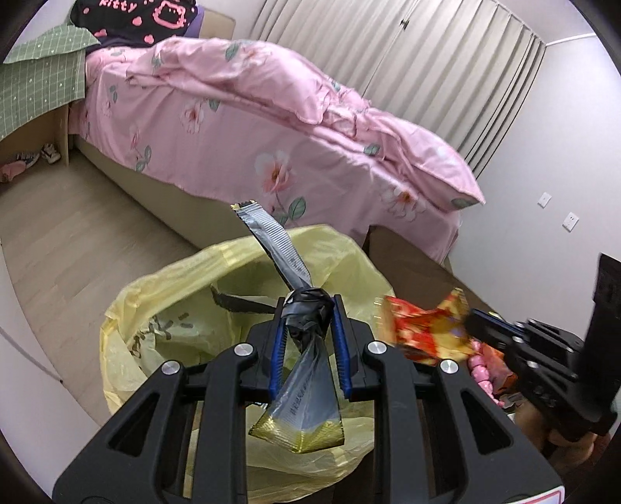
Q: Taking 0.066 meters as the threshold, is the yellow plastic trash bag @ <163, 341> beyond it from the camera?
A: Yes
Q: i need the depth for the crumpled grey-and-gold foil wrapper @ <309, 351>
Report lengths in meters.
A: That's 0.10 meters.
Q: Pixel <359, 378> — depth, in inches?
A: It's roughly 3 inches from the lens.
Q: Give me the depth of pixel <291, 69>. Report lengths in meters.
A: Maybe 0.43 meters.
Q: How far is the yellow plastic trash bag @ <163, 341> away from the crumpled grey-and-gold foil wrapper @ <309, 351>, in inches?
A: Around 5 inches, point to point.
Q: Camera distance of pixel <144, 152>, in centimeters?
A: The camera is 65 centimeters from pixel <144, 152>.
